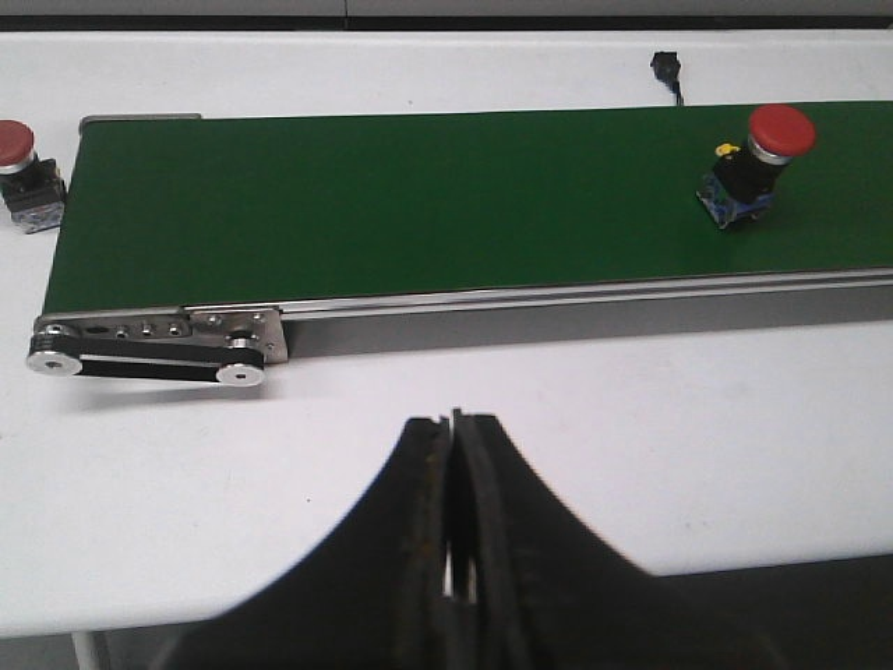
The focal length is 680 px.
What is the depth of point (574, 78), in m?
0.607
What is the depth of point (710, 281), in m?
0.419
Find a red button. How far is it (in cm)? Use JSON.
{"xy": [783, 129], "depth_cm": 38.8}
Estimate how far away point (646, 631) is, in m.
0.061
